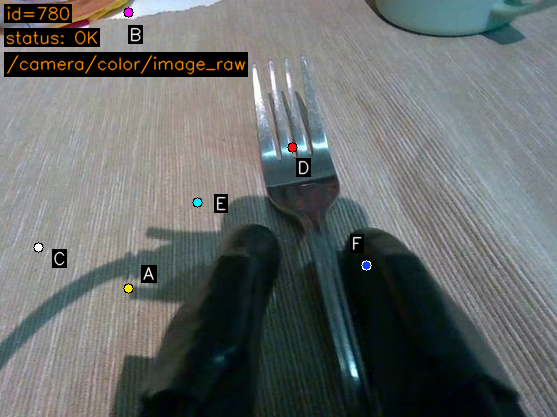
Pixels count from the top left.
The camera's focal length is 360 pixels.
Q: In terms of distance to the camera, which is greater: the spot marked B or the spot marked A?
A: the spot marked B
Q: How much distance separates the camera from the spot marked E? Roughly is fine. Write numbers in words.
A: thirteen centimetres
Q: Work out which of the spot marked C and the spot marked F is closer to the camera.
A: the spot marked F
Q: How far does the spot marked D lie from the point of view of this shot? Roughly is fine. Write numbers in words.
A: fourteen centimetres
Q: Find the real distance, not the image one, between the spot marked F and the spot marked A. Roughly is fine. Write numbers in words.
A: eight centimetres
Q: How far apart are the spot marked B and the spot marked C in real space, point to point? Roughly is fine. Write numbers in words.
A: nineteen centimetres
